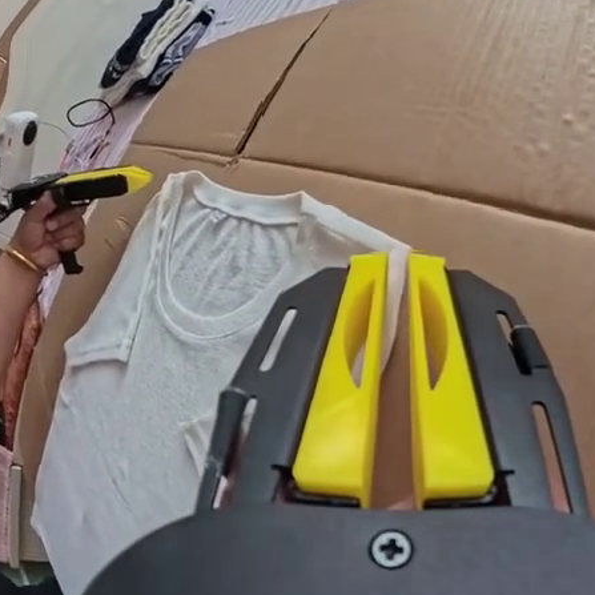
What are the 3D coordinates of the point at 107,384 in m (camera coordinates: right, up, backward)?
(-0.272, -0.122, -0.501)

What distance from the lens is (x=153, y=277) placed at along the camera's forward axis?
0.49 meters

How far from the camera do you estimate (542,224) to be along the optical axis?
0.641 feet

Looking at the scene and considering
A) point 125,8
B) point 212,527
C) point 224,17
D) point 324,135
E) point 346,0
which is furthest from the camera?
point 125,8

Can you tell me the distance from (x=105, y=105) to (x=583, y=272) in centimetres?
144.3

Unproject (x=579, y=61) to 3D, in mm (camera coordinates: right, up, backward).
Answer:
(209, 183, -194)

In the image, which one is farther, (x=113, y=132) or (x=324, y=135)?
(x=113, y=132)

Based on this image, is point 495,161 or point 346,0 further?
point 346,0

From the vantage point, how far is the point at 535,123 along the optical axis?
0.21m

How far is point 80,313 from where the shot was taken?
691 mm

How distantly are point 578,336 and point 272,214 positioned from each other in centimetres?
28.8

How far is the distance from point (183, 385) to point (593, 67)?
465 mm

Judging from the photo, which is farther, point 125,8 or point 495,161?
point 125,8

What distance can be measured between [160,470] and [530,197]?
0.42m

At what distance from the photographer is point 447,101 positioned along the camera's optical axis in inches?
10.58

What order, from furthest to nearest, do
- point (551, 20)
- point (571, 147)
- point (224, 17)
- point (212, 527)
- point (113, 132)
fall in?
1. point (113, 132)
2. point (224, 17)
3. point (551, 20)
4. point (571, 147)
5. point (212, 527)

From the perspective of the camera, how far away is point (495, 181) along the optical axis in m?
0.22

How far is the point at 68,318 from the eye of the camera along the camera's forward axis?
73.9 cm

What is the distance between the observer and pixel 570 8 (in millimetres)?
205

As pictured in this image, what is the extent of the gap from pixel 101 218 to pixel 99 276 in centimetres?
18.4

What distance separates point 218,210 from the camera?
42.7 centimetres

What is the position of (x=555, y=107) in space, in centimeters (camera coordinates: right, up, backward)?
(18.1, 13.8, -20.2)

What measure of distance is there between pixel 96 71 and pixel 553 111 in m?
1.62
